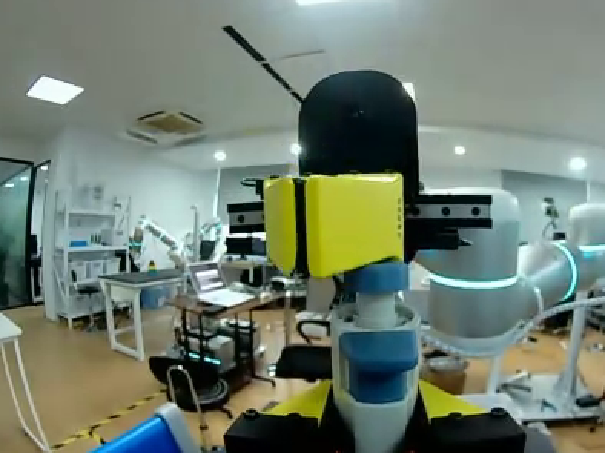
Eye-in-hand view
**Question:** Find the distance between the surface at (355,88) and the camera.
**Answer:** ~17 cm

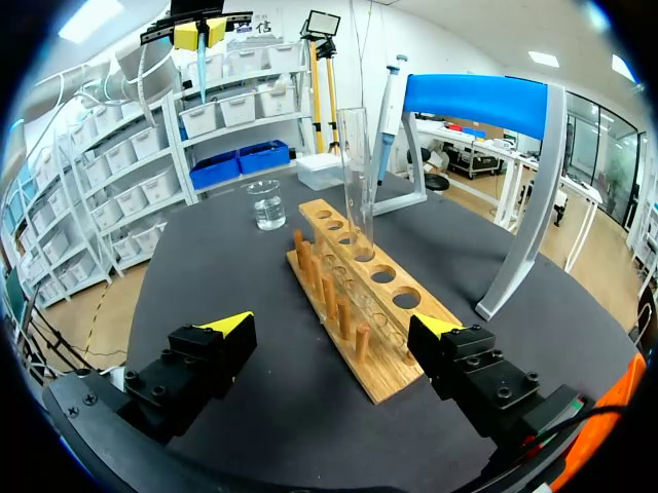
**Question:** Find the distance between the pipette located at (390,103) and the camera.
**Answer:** ~28 cm

